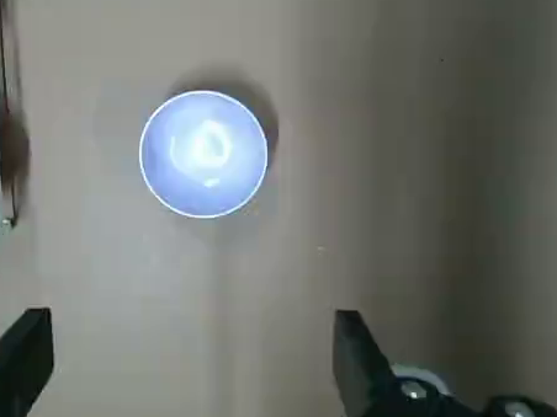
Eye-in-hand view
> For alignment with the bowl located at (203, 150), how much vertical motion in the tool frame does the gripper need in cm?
1.5 up
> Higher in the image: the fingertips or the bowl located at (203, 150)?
the bowl located at (203, 150)
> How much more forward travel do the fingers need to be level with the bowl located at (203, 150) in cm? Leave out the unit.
39.9
